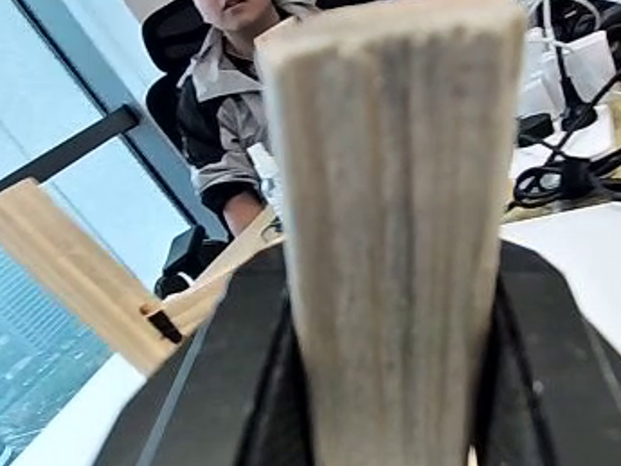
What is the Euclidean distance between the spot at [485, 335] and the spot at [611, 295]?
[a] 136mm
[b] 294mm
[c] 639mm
b
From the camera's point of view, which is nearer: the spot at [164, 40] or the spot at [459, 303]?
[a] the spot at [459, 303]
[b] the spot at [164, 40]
a
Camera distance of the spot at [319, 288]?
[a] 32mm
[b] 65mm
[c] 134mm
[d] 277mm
b
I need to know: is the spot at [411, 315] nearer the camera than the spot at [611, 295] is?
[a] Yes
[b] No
a
